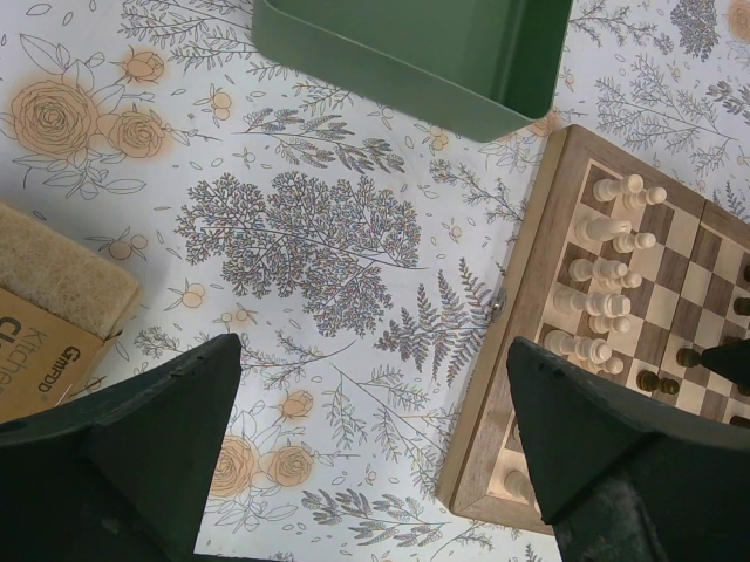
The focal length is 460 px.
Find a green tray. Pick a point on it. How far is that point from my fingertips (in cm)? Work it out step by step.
Where the fingertips would meet: at (370, 344), depth ≈ 14.9 cm
Green tray: at (466, 64), depth ≈ 32.3 cm
Ahead = object depth - fingertip depth = 32.3 - 14.9 = 17.4 cm
Right of the fingertips ≈ 6.6 cm
Down from the fingertips ≈ -17.6 cm
Total distance = √(ahead² + right² + down²) = √(17.4² + 6.6² + (-17.6)²) = 25.6 cm
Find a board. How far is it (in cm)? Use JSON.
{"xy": [681, 305], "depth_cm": 36.4}
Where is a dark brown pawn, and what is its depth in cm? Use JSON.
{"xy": [647, 381], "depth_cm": 34.7}
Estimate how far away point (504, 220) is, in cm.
33.8
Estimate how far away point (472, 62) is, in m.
0.32
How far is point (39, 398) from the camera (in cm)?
20.1
